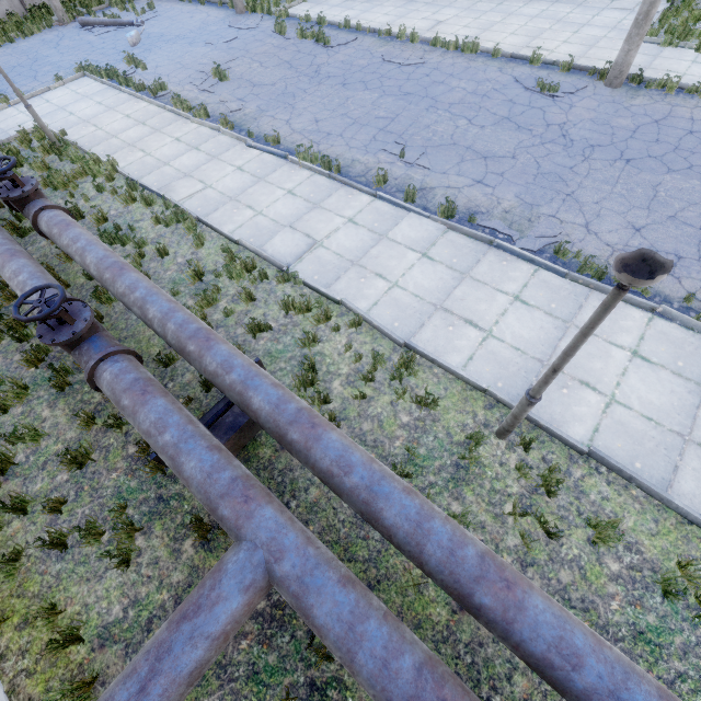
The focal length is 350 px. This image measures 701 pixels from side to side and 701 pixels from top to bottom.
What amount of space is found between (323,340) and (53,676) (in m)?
5.38

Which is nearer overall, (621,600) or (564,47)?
(621,600)

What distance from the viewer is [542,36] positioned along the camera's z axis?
13.0 metres

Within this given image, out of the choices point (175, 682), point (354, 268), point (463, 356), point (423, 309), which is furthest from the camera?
point (354, 268)

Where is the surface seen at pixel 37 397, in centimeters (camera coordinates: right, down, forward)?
(-543, 81, 608)

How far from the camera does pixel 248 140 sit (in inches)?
396

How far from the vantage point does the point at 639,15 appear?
9.18 metres

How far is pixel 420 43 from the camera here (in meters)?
13.3

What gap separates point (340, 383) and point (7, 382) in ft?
19.8

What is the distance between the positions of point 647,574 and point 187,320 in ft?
21.9

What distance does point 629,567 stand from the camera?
414 centimetres

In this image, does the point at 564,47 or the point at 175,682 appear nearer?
the point at 175,682

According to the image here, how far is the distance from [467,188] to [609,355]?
16.2 feet

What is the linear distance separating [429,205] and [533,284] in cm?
306

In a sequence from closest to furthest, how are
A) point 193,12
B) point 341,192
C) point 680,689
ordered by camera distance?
point 680,689 → point 341,192 → point 193,12

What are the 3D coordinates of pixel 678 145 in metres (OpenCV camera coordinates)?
(8.08, -5.06, 8.63)

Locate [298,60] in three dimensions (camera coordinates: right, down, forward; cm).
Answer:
(-201, -1117, 1352)

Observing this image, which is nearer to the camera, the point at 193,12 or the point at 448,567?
the point at 448,567

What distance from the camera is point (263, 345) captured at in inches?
248

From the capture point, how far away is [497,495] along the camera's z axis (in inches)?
184

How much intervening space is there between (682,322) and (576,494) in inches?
146

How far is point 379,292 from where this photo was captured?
22.2 feet

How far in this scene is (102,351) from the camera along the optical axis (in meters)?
4.89
